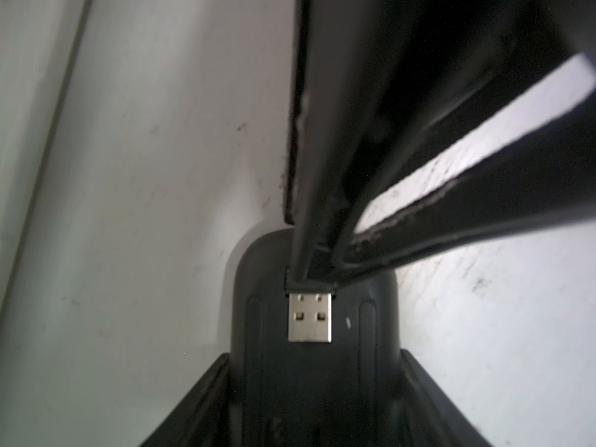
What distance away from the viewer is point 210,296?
97 mm

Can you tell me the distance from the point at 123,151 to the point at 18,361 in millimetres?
94

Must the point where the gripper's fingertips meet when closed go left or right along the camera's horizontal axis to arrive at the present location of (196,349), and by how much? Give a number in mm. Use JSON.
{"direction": "left", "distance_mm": 46}

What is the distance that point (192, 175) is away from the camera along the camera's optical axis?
0.295 ft

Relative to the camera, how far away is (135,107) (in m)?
0.087

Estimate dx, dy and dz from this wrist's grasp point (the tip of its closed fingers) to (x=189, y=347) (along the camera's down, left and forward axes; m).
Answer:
(-0.004, 0.049, 0.006)

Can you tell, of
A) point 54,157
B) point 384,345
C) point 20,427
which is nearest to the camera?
point 384,345

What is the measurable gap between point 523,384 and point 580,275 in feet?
0.140

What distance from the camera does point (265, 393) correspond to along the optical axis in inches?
2.84

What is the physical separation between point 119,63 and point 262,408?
0.355 ft

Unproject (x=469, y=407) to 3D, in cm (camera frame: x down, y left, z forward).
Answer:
(6.6, -6.6, 9.3)

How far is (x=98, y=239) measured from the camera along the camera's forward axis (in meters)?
0.097

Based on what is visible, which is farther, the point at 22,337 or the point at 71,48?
the point at 22,337

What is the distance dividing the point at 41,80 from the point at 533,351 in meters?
0.190

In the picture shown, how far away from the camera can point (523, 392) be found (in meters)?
0.089

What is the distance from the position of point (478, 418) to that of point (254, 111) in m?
0.135

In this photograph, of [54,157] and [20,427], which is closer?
[54,157]

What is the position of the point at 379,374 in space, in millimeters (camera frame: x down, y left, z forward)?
(40, -23, 71)

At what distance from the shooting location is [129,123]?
0.088 metres

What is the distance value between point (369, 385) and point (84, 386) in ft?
0.380

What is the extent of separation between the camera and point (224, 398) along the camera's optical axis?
7.8cm

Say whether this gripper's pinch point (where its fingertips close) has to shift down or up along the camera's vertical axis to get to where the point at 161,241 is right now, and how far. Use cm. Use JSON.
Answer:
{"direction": "up", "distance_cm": 4.3}

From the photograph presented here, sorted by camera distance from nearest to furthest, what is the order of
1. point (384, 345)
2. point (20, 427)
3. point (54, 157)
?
point (384, 345) < point (54, 157) < point (20, 427)

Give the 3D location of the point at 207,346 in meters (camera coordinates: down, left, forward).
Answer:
(0.045, 0.034, 0.101)

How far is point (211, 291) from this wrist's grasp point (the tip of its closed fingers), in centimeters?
4.7

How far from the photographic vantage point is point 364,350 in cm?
7.1
